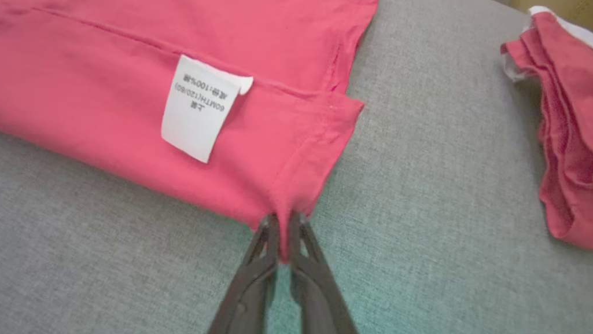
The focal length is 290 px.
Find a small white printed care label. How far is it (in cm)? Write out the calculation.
Location: (199, 106)
Opposite edges: (186, 153), (215, 69)
Size in the image = √((215 - 186)² + (153 - 69)²) = 89 px
Real size ≈ 3.9 cm
Depth = focal length × real size / size in the image = 290 × 3.9 / 89 = 12.7 cm
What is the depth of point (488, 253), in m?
0.140
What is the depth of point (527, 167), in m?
0.165
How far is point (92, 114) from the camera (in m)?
0.136
